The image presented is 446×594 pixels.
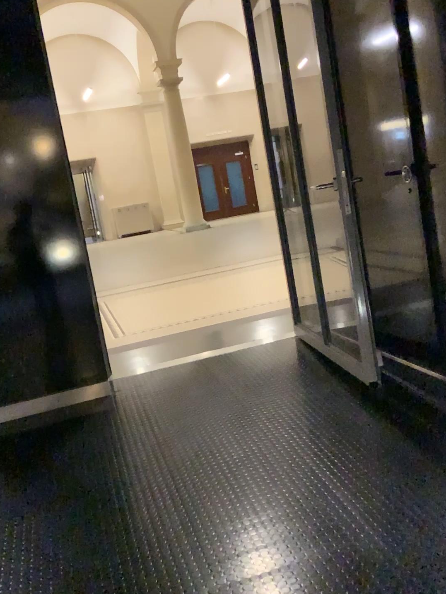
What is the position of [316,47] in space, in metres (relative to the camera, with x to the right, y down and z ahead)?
(0.45, -1.20, 3.12)

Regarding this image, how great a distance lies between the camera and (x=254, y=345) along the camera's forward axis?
15.4ft

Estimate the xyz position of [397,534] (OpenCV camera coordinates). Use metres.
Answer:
(0.59, 0.81, 2.30)

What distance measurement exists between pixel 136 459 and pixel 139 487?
26cm

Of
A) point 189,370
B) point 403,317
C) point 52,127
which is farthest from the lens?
point 189,370

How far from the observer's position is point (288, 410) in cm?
345

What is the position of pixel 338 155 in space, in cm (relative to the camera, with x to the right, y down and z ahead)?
(57, -70, 322)

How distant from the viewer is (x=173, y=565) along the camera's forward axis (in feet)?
7.66

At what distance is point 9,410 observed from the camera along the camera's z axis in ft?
12.7

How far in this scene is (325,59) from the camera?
3109 mm

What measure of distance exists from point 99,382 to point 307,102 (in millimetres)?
2174

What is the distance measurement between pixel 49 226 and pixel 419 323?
7.07ft

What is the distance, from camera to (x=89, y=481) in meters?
3.06

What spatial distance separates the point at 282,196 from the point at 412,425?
1.92m

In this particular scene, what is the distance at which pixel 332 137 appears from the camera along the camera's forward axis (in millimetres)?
3221

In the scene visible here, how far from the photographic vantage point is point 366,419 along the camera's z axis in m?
3.21

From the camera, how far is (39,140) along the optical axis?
381cm

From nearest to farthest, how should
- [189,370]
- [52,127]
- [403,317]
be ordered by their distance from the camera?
1. [403,317]
2. [52,127]
3. [189,370]

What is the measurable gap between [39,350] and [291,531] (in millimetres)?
2126

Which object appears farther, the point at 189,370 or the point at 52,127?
the point at 189,370

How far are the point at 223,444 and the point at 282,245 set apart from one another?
1.85 metres

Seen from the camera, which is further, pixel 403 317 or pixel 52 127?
pixel 52 127
